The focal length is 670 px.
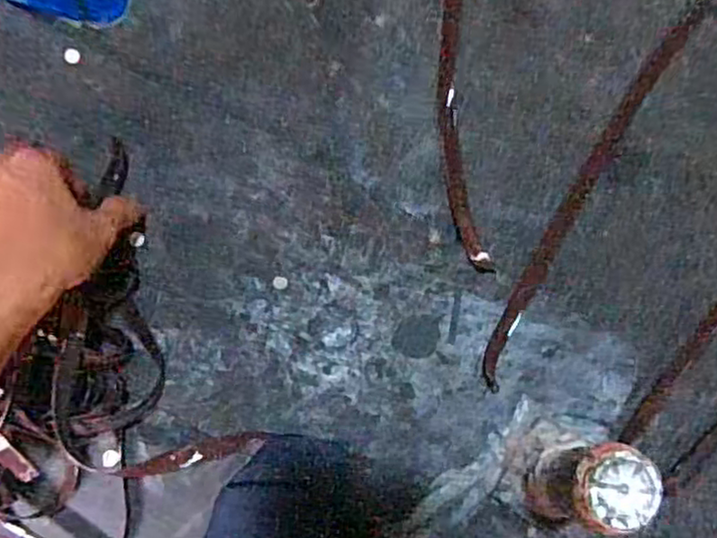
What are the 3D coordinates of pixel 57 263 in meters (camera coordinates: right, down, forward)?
(-0.180, -0.001, 0.423)

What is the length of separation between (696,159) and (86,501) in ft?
1.895

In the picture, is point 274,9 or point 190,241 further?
point 274,9

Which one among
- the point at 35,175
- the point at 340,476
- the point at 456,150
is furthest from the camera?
the point at 456,150

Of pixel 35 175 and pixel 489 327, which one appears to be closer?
pixel 35 175

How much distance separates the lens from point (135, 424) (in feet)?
1.745

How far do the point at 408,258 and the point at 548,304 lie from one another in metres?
0.125

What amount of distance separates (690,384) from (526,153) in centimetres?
24.4

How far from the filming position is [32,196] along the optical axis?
1.447ft

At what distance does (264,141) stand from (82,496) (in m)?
0.320

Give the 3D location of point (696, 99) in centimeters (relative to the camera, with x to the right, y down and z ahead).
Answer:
(29.9, -14.7, 60.1)

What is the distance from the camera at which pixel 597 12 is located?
2.059 feet

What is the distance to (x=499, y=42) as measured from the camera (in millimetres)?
618

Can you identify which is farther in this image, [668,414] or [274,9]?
[274,9]

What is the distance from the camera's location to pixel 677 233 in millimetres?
571

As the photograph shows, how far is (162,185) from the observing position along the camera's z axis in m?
0.570

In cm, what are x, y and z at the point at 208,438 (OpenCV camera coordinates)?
(-11.9, 13.6, 53.3)

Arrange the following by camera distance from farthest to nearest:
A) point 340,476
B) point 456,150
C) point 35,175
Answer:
1. point 456,150
2. point 340,476
3. point 35,175

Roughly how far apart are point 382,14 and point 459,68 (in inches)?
3.23

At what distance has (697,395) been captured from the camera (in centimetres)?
54.9

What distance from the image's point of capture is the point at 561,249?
1.878ft

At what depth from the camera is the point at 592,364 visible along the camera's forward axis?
1.818 ft

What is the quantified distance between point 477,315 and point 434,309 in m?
0.037
